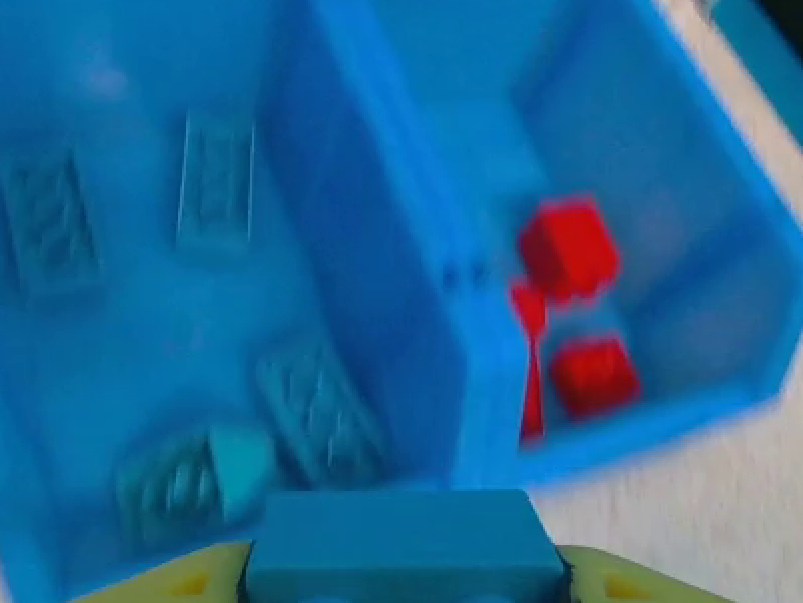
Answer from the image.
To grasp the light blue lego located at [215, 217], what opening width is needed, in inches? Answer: 1.2
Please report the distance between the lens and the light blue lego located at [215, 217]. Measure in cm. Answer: 34.8
